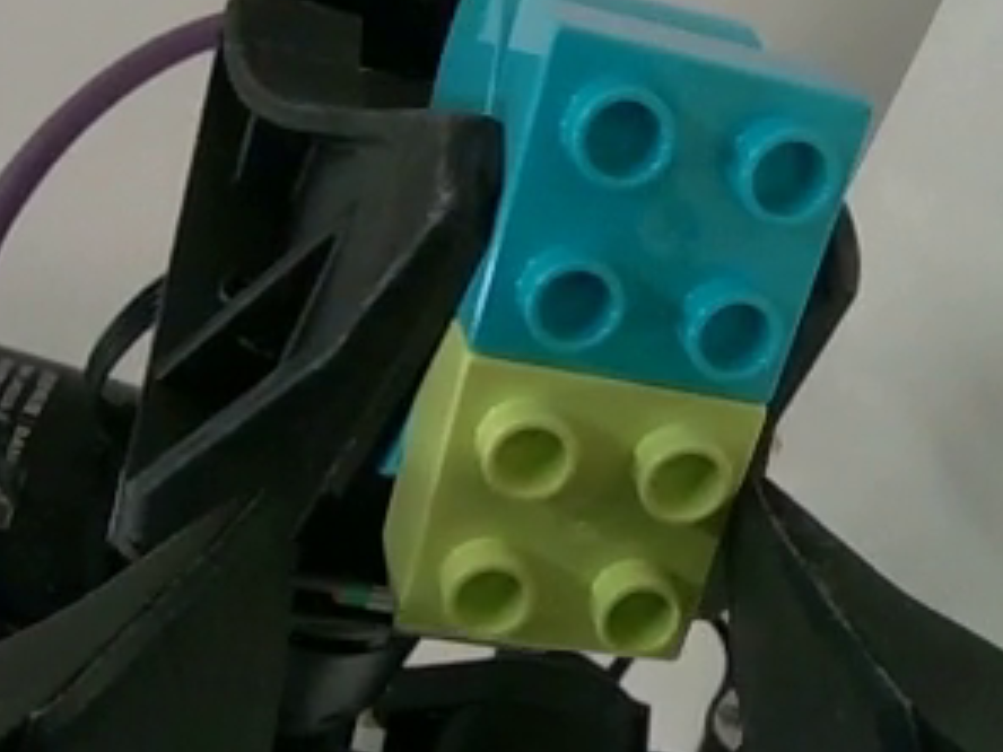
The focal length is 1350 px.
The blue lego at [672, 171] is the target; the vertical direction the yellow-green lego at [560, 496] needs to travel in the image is up.
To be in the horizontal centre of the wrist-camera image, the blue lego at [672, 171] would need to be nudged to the left.
